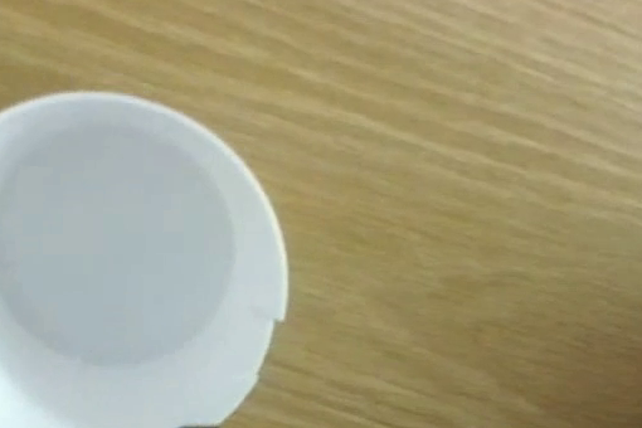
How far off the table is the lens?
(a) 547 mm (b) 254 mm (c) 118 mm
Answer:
b
